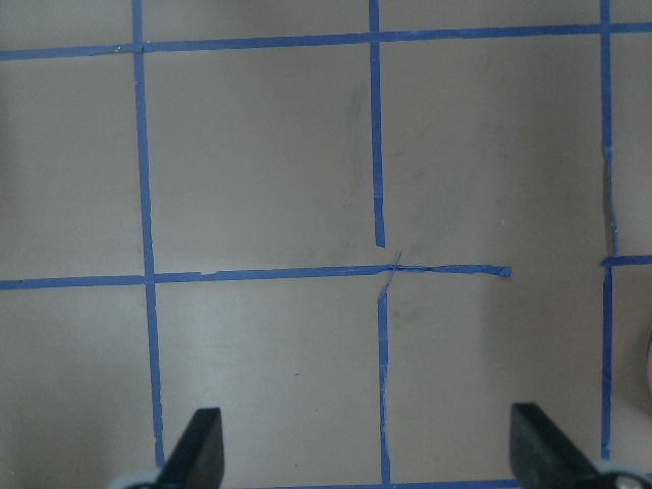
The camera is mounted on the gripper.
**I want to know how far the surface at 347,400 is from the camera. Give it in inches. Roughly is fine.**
20 in

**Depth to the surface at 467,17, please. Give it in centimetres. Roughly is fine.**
48 cm

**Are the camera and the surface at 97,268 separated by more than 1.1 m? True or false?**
False

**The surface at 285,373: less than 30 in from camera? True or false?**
True

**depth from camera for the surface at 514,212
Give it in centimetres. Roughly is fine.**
49 cm

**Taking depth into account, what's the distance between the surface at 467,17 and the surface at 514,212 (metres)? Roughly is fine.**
0.20 m

